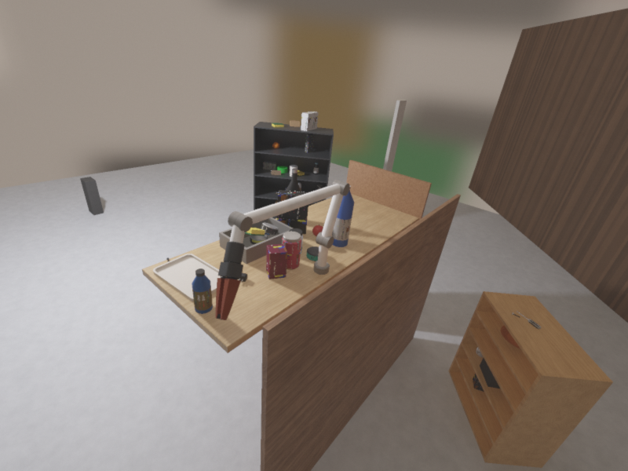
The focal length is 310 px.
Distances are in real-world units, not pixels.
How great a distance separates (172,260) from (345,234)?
0.794m

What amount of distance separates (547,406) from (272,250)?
4.611 feet

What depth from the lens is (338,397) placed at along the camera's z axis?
4.681 feet

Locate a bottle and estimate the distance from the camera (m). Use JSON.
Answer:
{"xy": [202, 292], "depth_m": 1.041}

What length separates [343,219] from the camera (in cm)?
150.1

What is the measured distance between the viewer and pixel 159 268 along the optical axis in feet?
4.192

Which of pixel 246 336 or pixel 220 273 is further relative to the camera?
pixel 246 336

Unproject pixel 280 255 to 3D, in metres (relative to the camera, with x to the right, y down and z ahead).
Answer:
(-0.134, 0.080, 1.249)

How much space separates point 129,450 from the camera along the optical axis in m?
1.525

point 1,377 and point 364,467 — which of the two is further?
point 1,377

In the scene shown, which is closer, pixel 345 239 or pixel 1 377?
pixel 345 239

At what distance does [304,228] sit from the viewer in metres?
1.648

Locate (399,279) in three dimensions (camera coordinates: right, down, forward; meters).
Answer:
(0.407, 0.206, 1.477)

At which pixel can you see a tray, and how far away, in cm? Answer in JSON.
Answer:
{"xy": [184, 274], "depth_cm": 126.4}

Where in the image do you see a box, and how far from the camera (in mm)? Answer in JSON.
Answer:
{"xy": [276, 261], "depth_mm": 1258}

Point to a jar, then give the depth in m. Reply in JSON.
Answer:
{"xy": [292, 249], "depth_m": 1.308}

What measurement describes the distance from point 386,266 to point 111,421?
164.5 centimetres

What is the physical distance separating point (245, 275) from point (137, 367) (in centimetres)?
124.2

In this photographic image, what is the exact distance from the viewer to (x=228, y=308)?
915 millimetres

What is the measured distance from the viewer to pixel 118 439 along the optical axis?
5.140ft

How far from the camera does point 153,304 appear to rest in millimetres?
2422
